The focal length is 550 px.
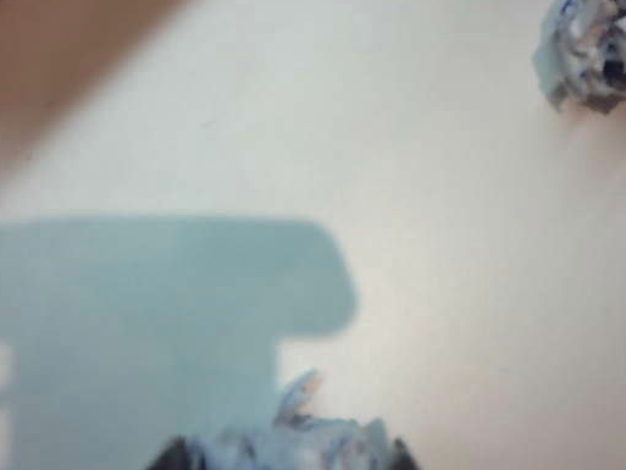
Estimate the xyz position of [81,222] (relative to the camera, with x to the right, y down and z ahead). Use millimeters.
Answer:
(-49, -3, 122)

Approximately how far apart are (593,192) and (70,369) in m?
0.120

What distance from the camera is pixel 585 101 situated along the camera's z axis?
12.7cm

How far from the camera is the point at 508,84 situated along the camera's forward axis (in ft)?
0.418

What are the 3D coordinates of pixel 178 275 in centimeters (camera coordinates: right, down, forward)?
(-2.9, 0.9, 12.1)

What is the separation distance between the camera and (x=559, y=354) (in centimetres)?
11.9

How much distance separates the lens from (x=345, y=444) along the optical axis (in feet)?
0.312

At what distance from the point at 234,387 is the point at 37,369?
0.041 metres

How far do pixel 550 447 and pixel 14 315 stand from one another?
0.117 meters

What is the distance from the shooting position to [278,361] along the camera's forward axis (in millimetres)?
118

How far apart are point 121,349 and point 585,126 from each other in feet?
0.376

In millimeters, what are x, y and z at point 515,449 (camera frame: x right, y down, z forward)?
(43, 46, 116)

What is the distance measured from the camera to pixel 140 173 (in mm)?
124

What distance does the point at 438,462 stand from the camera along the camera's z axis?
116mm

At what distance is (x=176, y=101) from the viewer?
0.126 m

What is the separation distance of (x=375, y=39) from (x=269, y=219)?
0.160ft

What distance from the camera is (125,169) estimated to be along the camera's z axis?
124mm
